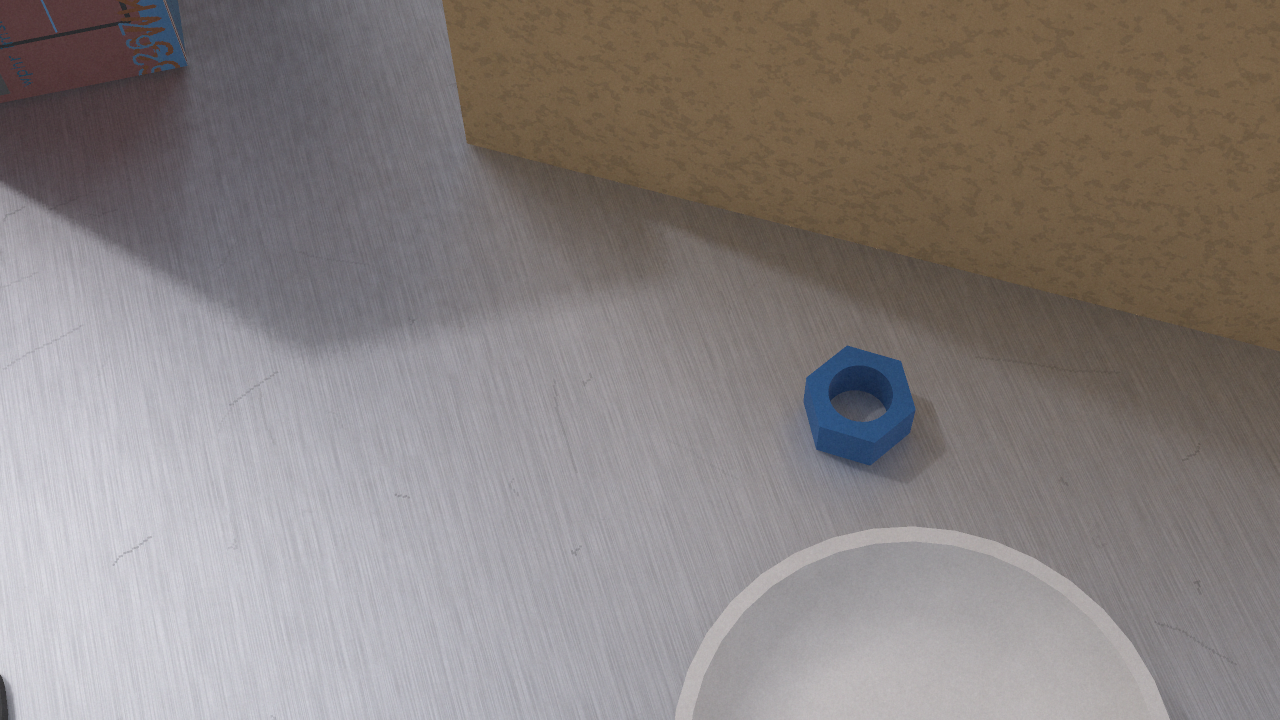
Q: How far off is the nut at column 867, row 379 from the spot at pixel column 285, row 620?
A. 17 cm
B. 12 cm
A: B
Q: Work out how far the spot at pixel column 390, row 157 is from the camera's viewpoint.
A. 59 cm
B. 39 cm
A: B
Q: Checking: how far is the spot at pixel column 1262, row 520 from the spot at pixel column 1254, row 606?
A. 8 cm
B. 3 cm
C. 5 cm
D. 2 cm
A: D
